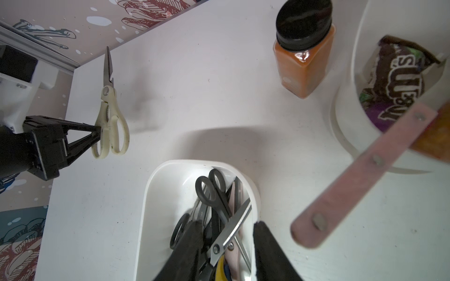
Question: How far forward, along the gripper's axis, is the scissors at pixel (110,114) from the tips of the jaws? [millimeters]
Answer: 185 millimeters

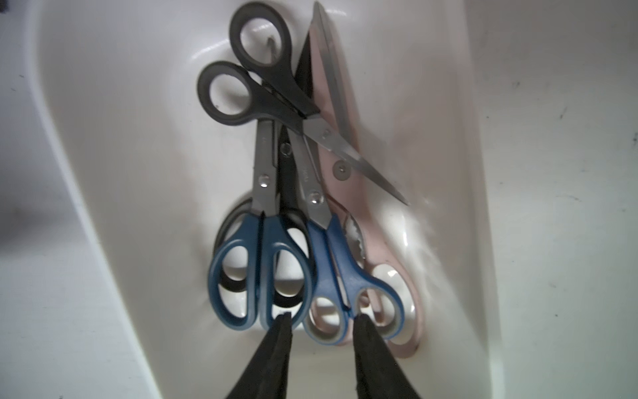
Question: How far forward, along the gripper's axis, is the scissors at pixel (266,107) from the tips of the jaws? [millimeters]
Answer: 69 millimeters

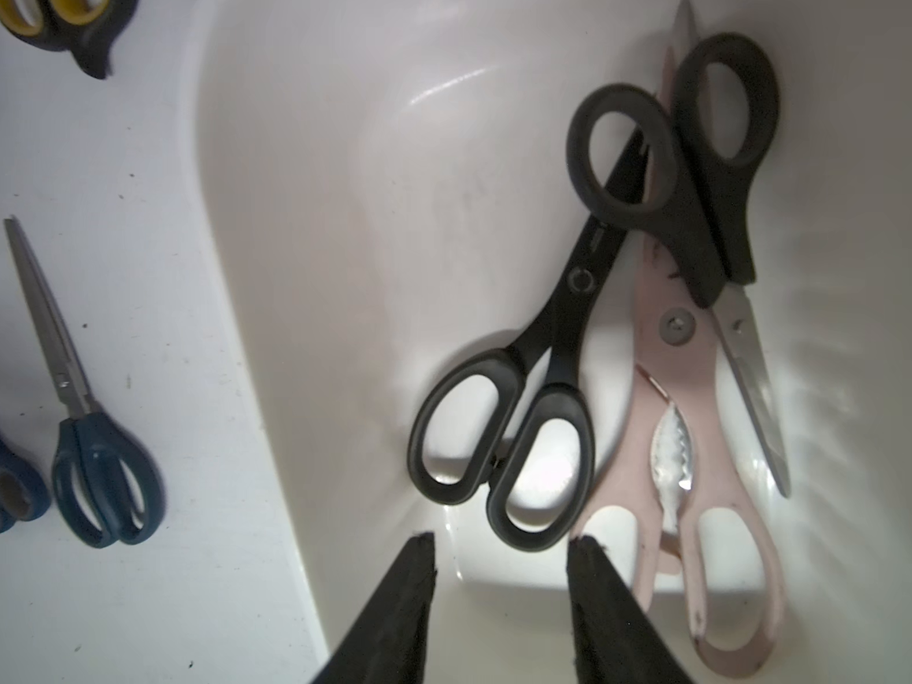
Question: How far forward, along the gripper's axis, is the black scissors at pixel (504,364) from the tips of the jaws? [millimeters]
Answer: 64 millimeters

